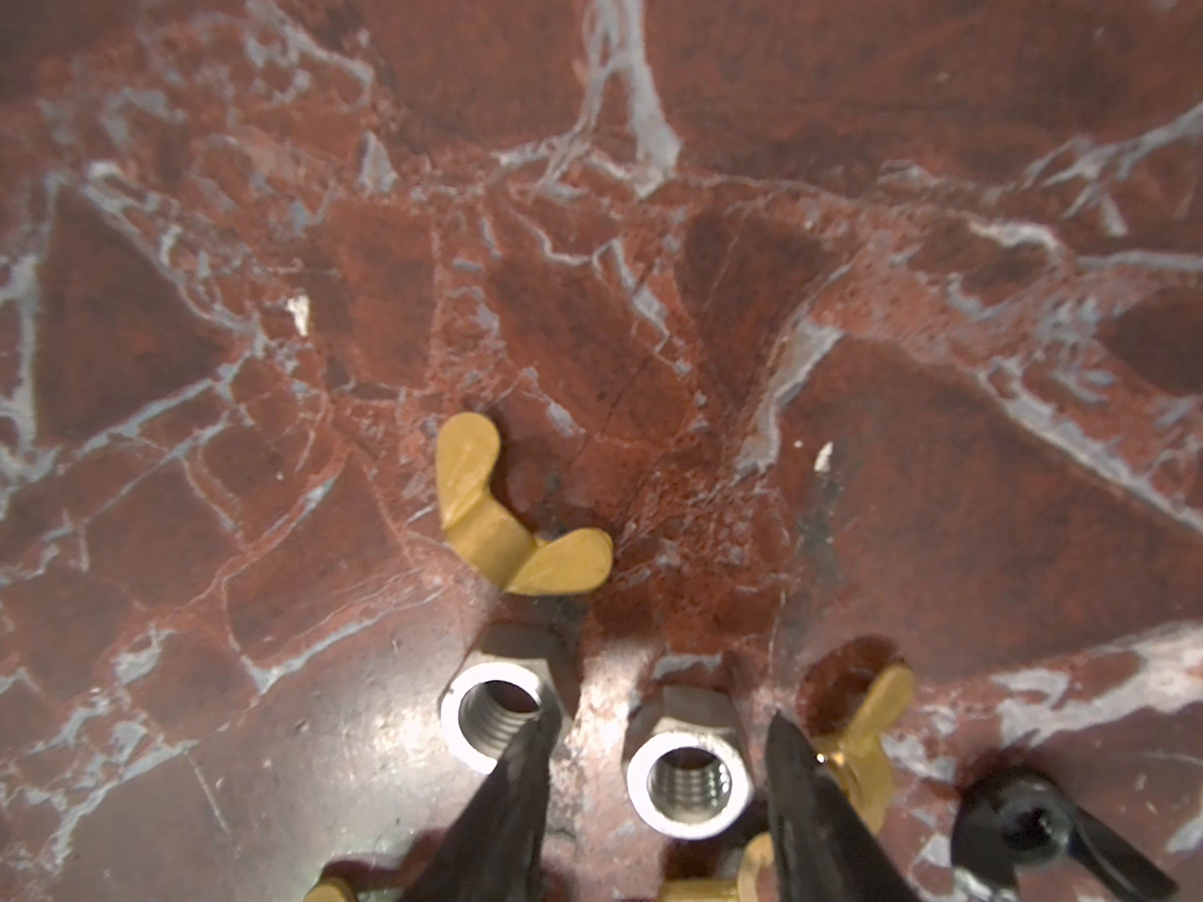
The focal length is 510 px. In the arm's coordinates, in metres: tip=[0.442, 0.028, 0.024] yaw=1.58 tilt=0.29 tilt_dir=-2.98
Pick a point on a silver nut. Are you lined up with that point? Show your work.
Silver nut: at (698, 806)
Where the gripper would land: (647, 733)
Offset right in the image ≈ 0.010 m
Offset up in the image ≈ -0.016 m
Image right, in the arm's axes = (cos(yaw), sin(yaw)) = (cos(1.58), sin(1.58)) = (-0.009, 1.000)
Image up, in the arm's axes = (-sin(yaw), cos(yaw)) = (-1.000, -0.009)
Move = offset right * image right + offset up * image up = 0.010 * (-0.009, 1.000) + (-0.016) * (-1.000, -0.009) = (0.016, 0.010) m
Goal = tip + move = (0.442, 0.028) + (0.016, 0.010) = (0.458, 0.038) m
Length of the move = sqrt(0.016^2 + 0.010^2) = 0.019 m
Lined up (within 0.02 m)? 0.019 < 0.02, so yes
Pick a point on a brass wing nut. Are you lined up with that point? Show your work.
Brass wing nut: at (528, 565)
Where the gripper would land: (647, 733)
Offset right in the image ≈ -0.022 m
Offset up in the image ≈ 0.031 m
Image right, in the arm's axes = (cos(yaw), sin(yaw)) = (cos(1.58), sin(1.58)) = (-0.009, 1.000)
Image up, in the arm's axes = (-sin(yaw), cos(yaw)) = (-1.000, -0.009)
Move = offset right * image right + offset up * image up = -0.022 * (-0.009, 1.000) + 0.031 * (-1.000, -0.009) = (-0.031, -0.022) m
Goal = tip + move = (0.442, 0.028) + (-0.031, -0.022) = (0.411, 0.006) m
Length of the move = sqrt((-0.031)^2 + (-0.022)^2) = 0.038 m
Lined up (within 0.02 m)? 0.038 >= 0.02, so no
